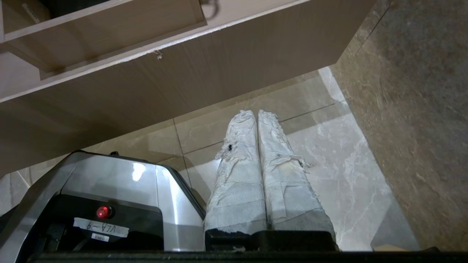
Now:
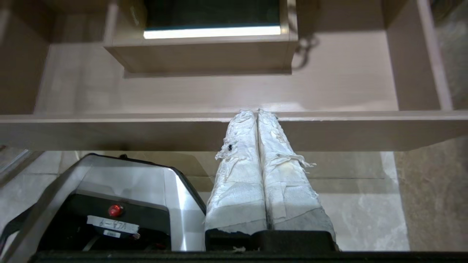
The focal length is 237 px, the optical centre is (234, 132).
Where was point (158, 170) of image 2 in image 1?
[149, 168]
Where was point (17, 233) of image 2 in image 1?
out of view
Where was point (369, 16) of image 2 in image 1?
out of view
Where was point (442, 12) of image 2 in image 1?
out of view
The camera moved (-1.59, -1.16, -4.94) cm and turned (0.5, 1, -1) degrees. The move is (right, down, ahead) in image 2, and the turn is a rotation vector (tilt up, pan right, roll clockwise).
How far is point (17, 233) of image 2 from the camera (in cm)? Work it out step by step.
In image 1: out of view, so can't triangulate
Depth by eye ~ 59.0 cm
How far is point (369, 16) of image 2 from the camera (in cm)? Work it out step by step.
In image 1: out of view, so can't triangulate
Depth by eye ~ 62.0 cm
